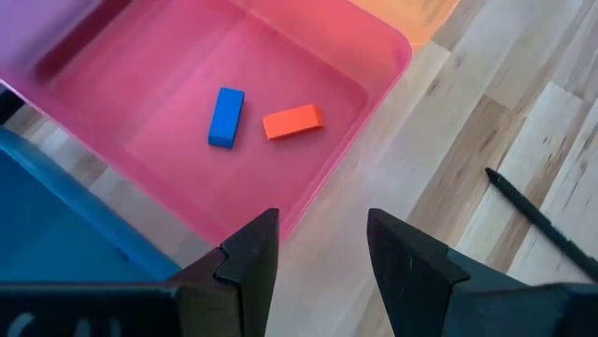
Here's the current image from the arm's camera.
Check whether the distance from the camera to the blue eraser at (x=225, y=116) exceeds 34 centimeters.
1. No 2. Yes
1. No
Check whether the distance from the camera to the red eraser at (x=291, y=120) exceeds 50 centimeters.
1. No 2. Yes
1. No
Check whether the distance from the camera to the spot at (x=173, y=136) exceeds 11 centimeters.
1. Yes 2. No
1. Yes
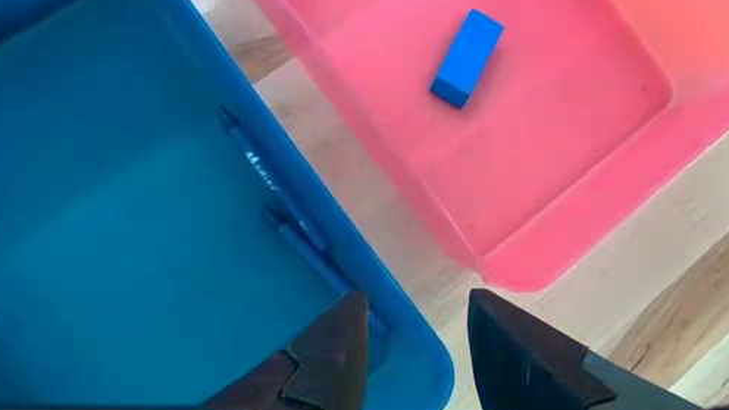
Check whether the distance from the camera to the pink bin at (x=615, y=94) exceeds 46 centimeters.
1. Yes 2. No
2. No
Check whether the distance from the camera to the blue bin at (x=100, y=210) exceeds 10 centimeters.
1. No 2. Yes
2. Yes
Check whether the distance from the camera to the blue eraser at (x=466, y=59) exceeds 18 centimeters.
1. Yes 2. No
1. Yes
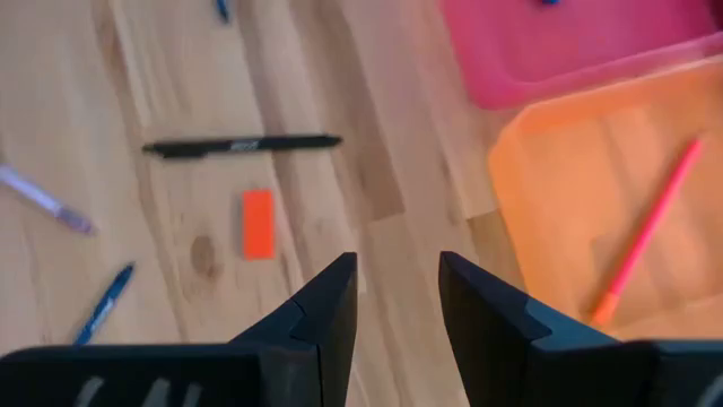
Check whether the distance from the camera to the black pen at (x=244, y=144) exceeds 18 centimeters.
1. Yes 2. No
1. Yes
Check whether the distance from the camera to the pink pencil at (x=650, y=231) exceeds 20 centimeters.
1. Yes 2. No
1. Yes
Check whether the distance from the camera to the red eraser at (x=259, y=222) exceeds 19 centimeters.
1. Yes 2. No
1. Yes
